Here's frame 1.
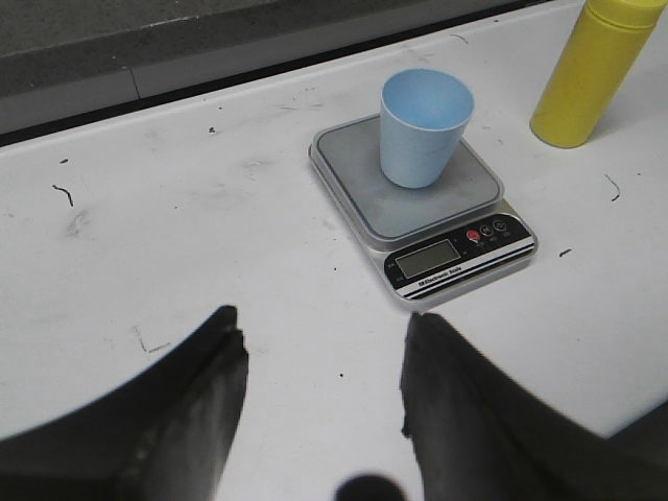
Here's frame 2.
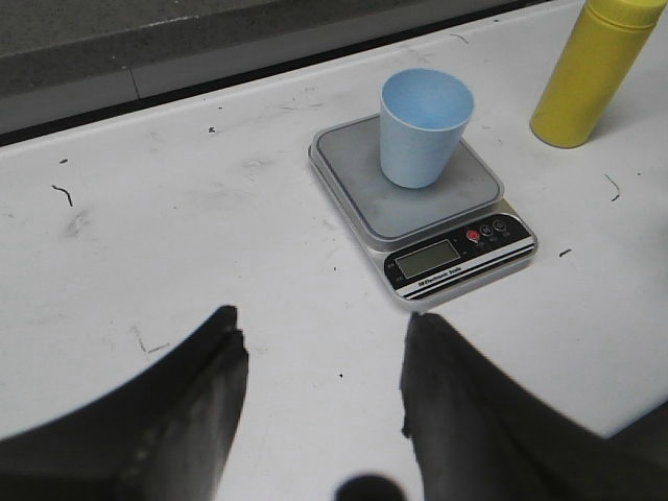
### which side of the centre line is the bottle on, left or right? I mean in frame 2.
right

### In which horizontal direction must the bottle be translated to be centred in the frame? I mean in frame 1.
left

